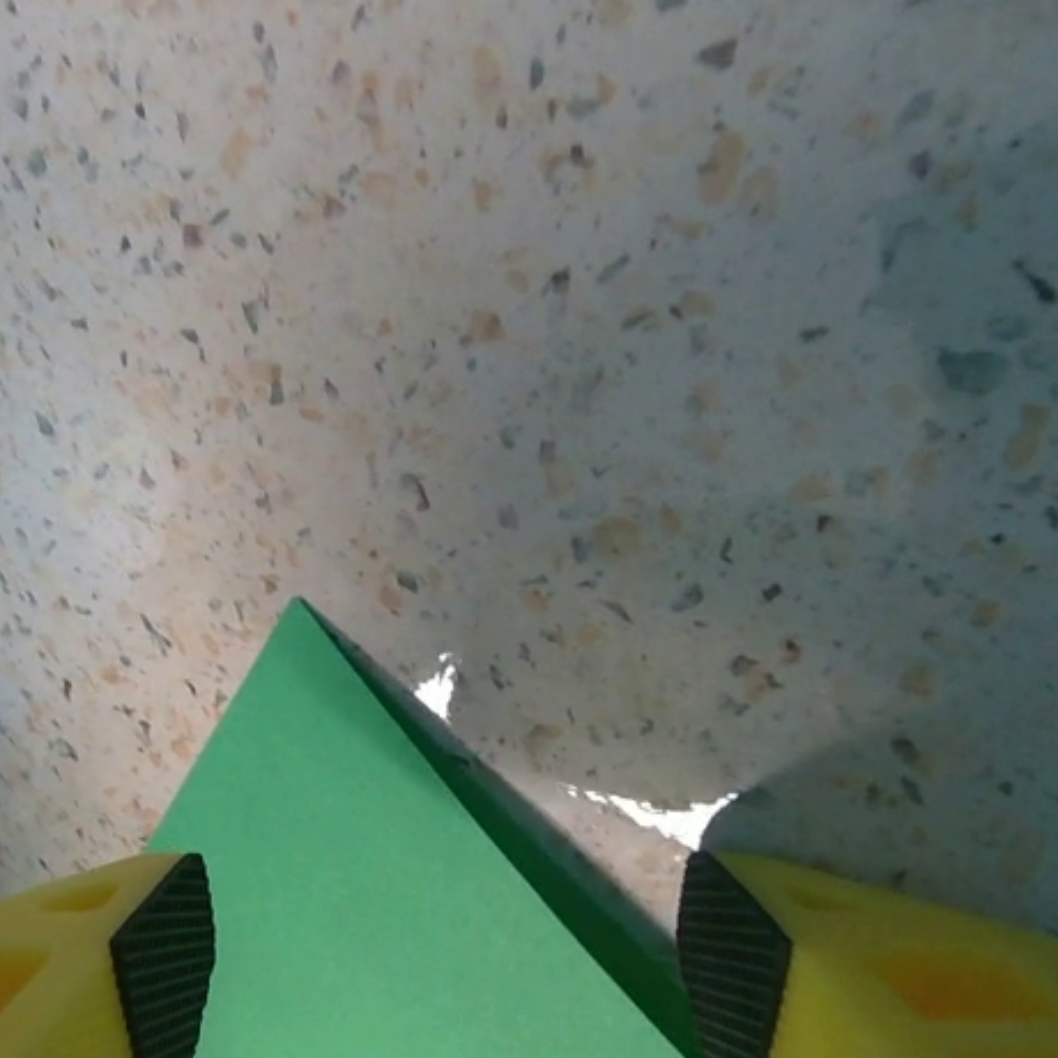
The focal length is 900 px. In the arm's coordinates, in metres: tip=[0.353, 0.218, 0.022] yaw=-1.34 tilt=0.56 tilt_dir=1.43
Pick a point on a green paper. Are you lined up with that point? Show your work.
Green paper: at (396, 971)
Spot straight below the gripper: (505, 833)
Error right in the image ≈ -0.017 m
Error up in the image ≈ -0.027 m
Image right, in the arm's axes = (cos(yaw), sin(yaw)) = (cos(-1.34), sin(-1.34)) = (0.229, -0.973)
Image up, in the arm's axes = (-sin(yaw), cos(yaw)) = (0.973, 0.229)
Move = error right × image right + error up × image up = -0.017 × (0.229, -0.973) + (-0.027) × (0.973, 0.229) = (-0.030, 0.010) m
New position = tip + move = (0.353, 0.218) + (-0.030, 0.010) = (0.323, 0.228) m
Distance to move = √((-0.030)² + 0.010²) = 0.032 m
Lined up (within 0.02 m)? 0.032 ≥ 0.02, so no
